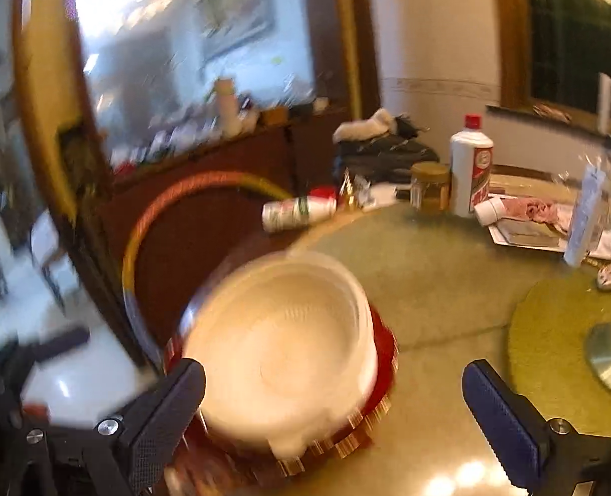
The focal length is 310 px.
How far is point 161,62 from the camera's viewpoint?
1.037m

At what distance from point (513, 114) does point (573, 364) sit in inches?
60.78

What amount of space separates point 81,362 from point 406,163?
6.184ft

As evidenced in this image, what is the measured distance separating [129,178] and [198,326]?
985mm

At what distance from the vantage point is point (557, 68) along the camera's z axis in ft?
3.309

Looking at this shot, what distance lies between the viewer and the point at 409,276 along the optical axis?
0.424 m

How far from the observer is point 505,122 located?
1.301 meters

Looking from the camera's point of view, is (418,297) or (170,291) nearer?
(418,297)

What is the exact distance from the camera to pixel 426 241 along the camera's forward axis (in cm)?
49.2

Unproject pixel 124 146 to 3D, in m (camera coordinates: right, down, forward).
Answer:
(-0.739, -0.422, 1.052)

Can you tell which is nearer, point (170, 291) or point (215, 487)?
point (215, 487)

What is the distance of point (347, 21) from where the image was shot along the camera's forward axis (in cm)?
135.0

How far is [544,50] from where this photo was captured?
40.03 inches

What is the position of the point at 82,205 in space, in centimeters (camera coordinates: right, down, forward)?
(-83.0, -17.3, 91.9)

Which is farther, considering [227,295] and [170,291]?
[170,291]

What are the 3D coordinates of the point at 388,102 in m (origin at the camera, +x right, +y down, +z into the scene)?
(0.525, -0.977, 1.840)

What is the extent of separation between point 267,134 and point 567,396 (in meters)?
1.352

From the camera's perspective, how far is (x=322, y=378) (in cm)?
20.3

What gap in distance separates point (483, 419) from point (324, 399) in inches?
4.05

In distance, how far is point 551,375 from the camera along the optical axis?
0.219 m

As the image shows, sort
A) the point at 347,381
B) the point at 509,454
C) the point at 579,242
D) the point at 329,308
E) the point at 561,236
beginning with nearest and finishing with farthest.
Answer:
1. the point at 509,454
2. the point at 347,381
3. the point at 329,308
4. the point at 579,242
5. the point at 561,236

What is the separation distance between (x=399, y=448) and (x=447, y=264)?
11.54 inches

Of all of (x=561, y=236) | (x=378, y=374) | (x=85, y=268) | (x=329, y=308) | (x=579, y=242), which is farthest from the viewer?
(x=85, y=268)
